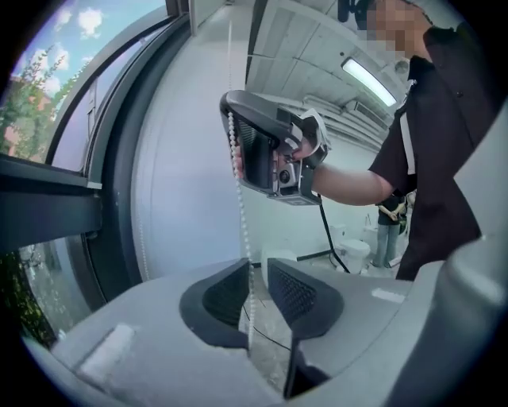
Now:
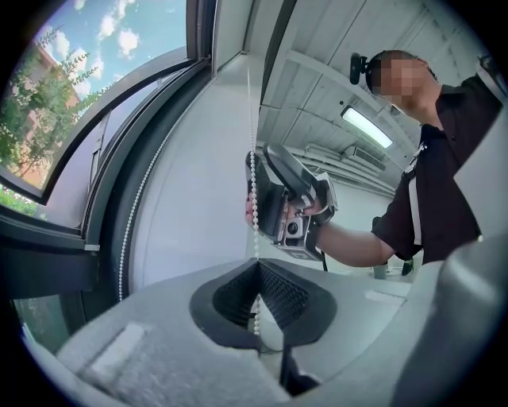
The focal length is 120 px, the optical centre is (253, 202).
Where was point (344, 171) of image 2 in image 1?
[344, 126]
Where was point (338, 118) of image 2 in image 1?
[338, 69]
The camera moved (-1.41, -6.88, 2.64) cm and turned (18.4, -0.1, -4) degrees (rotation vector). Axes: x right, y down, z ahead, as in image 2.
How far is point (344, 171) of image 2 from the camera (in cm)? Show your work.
In image 1: (344, 126)
Lens distortion: too large to triangulate
Estimated depth ~ 195.7 cm
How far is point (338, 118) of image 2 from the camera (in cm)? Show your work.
In image 1: (338, 69)
Lens distortion: too large to triangulate
Estimated depth ~ 127.7 cm
